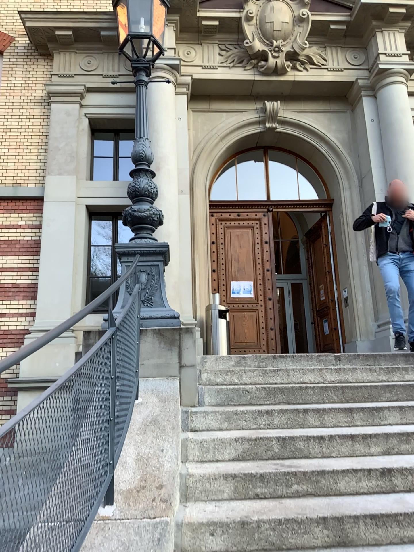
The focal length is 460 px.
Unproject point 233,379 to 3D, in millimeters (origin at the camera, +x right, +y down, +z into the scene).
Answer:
(212, 864, 3617)

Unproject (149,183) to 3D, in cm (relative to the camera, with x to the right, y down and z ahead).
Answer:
(-52, -79, 418)

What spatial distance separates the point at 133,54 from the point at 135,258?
7.22 feet

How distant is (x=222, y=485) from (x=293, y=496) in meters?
0.36

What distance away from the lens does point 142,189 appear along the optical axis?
4.14 meters

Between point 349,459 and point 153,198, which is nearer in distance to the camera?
point 349,459

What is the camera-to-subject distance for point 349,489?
2383 millimetres

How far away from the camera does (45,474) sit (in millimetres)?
1464

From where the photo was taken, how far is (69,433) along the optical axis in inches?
64.6

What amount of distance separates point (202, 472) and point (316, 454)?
700mm

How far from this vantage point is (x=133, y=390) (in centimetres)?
248

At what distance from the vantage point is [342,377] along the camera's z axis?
3.71 meters

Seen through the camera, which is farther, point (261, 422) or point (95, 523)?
point (261, 422)

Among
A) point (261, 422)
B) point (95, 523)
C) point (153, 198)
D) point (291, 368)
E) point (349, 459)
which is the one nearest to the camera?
point (95, 523)

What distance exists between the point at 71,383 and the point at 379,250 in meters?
3.87

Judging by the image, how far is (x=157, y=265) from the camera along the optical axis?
12.9 ft

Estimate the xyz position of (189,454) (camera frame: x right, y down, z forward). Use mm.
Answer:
(-95, 1070, 2650)

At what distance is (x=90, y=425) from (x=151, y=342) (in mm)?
1655

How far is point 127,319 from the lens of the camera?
7.84ft

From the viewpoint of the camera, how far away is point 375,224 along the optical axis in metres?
4.80

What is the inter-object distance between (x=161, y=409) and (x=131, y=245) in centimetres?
151

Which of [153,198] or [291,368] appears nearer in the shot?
[291,368]

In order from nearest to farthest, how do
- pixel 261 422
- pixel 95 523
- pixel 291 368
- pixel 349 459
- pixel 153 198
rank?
1. pixel 95 523
2. pixel 349 459
3. pixel 261 422
4. pixel 291 368
5. pixel 153 198
